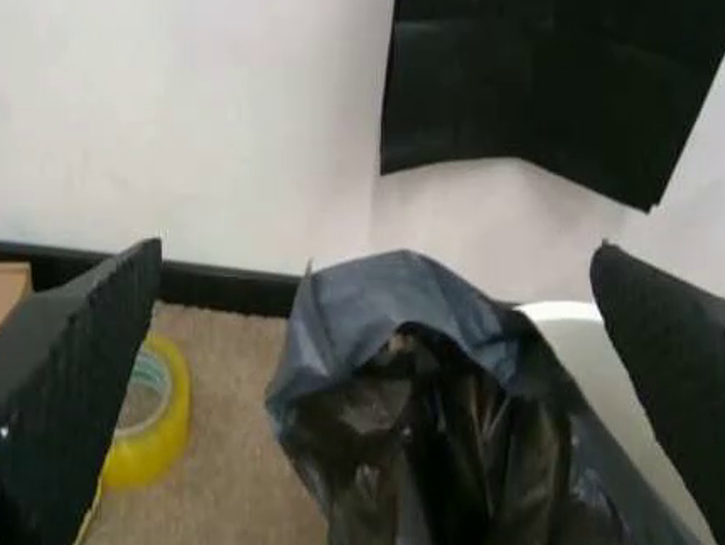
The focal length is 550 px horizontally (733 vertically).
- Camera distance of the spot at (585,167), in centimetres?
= 56.1
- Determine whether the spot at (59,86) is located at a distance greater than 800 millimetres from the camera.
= no
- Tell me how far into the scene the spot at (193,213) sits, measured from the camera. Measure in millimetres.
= 593
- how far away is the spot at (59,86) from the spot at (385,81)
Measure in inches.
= 12.4
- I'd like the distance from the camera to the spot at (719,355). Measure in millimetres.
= 91
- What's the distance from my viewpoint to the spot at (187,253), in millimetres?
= 621
